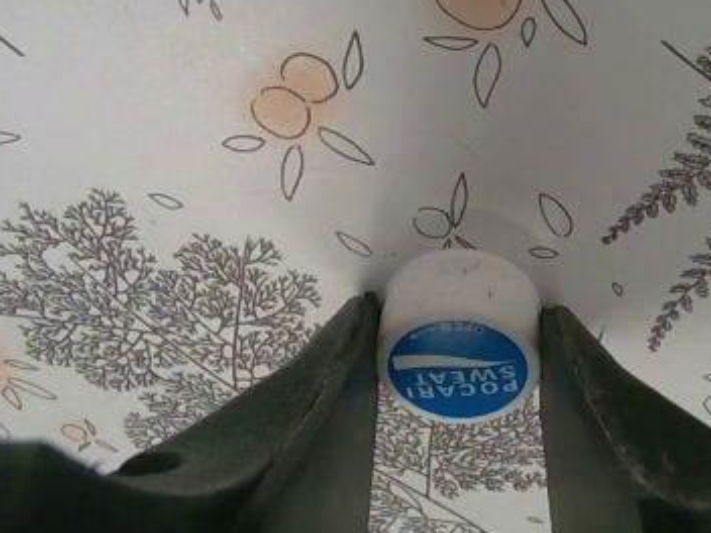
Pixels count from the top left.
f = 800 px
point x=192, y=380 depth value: 0.17 meters
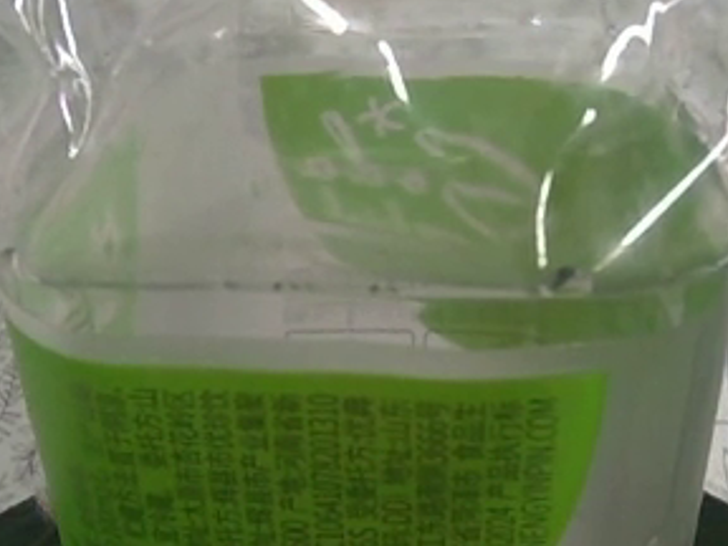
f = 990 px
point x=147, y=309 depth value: 0.06 meters
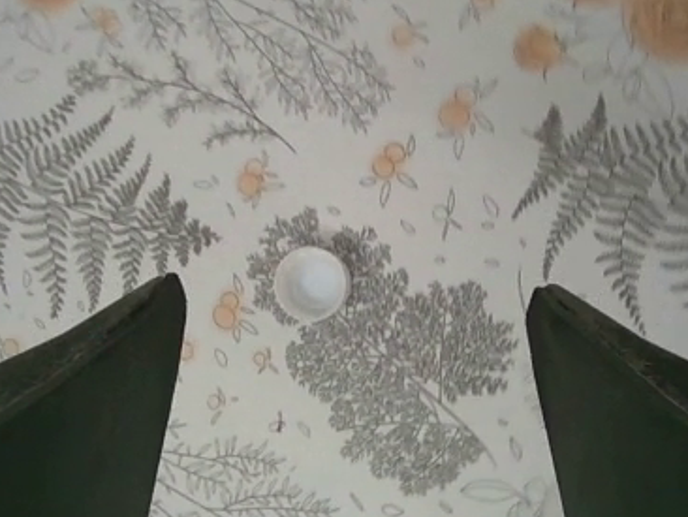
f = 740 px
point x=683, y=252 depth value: 0.29 meters
